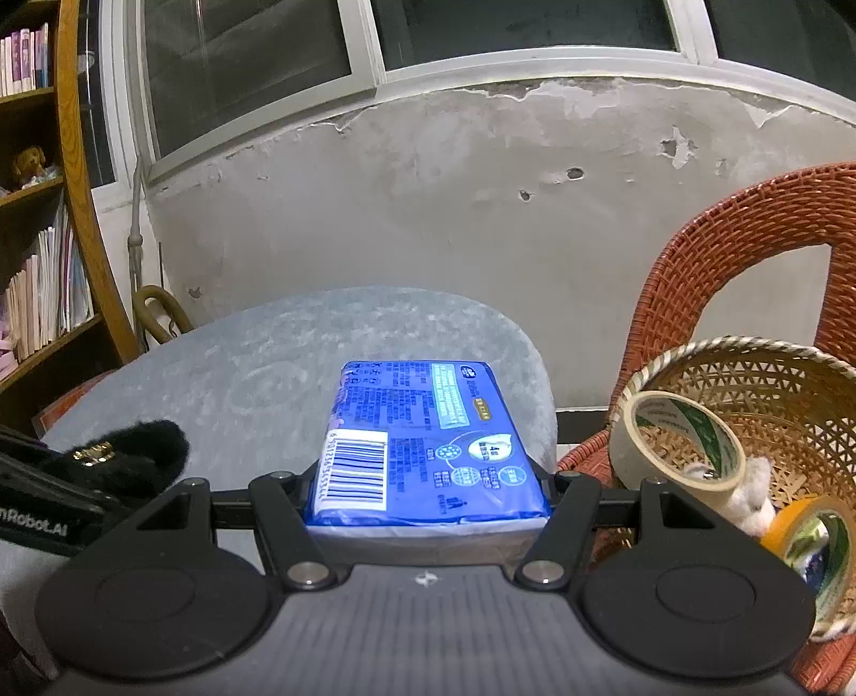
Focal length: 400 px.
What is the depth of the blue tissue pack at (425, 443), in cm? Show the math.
True size ≈ 5.5 cm
Opposite edges: (323, 446), (520, 442)
Size in pixels = √((520 - 323)² + (446 - 442)²) = 197 px
Depth = focal length × true size / size in pixels = 400 × 5.5 / 197 = 11.2 cm
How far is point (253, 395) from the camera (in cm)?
34.3
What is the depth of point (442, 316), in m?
0.426
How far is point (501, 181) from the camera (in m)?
0.771
